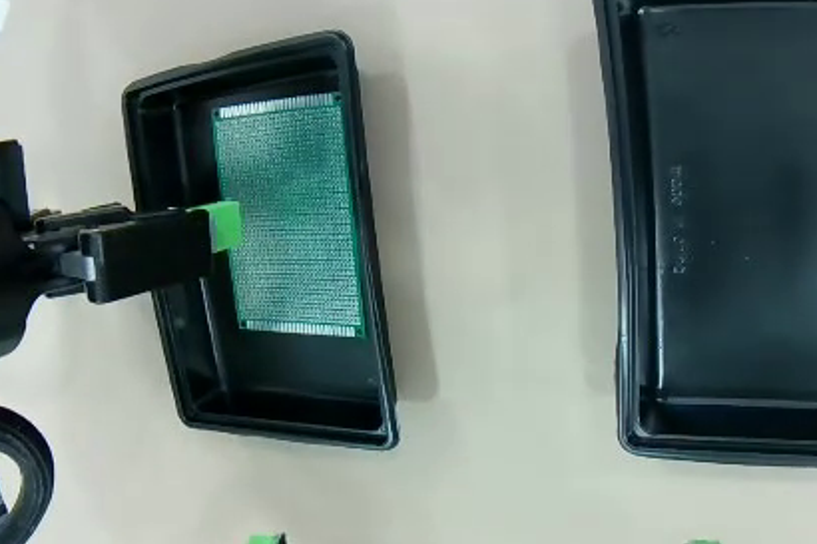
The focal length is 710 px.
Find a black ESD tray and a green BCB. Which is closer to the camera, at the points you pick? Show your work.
Black ESD tray: at (283, 403), depth ≈ 37.2 cm
Green BCB: at (303, 208), depth ≈ 33.6 cm
Depths: 33.6 < 37.2
Closer: green BCB
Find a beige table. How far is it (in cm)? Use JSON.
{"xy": [493, 158], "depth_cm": 29.6}
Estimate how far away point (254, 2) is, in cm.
30.9
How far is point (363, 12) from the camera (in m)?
0.293
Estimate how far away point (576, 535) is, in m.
0.346
